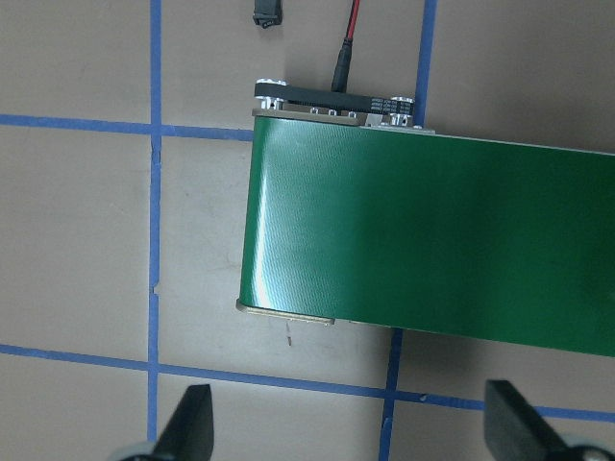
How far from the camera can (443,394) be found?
430 millimetres

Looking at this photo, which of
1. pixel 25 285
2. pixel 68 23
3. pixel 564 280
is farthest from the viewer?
pixel 25 285

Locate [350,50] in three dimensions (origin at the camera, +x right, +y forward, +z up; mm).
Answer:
(35, 383, 156)

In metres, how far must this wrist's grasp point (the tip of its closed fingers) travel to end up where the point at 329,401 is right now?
0.30

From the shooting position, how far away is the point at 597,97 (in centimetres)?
37.4

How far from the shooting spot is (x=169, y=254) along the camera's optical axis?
0.43 meters

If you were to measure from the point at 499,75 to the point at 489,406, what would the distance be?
320 millimetres

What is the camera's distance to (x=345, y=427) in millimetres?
447

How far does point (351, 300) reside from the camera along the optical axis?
1.140ft

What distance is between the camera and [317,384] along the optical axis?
441mm

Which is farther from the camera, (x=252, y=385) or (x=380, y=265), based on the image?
(x=252, y=385)

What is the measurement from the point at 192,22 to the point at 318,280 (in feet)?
0.84

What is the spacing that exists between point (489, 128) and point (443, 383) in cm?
24.1

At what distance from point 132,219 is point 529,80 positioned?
0.38 metres

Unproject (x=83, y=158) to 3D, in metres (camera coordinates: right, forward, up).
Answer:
(-0.218, 0.427, 0.070)

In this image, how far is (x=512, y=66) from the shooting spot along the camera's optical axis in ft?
1.24

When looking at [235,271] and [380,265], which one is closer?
[380,265]

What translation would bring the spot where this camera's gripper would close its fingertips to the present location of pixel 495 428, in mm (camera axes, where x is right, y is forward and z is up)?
(44, -24, -3)

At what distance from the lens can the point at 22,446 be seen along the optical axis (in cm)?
49.0

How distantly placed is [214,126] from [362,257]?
0.19m

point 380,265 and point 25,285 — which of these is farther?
point 25,285

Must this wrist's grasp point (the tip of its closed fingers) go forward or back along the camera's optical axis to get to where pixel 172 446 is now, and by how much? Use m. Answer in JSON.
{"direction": "back", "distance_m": 0.049}

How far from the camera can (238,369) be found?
1.468 feet

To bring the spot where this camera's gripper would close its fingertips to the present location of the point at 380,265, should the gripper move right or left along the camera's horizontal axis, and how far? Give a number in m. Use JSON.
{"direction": "right", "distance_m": 0.041}

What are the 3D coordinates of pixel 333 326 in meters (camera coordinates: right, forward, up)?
(0.023, 0.430, -0.090)

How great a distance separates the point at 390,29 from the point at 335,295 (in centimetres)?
23.0

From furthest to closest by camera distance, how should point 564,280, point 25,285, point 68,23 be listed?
1. point 25,285
2. point 68,23
3. point 564,280
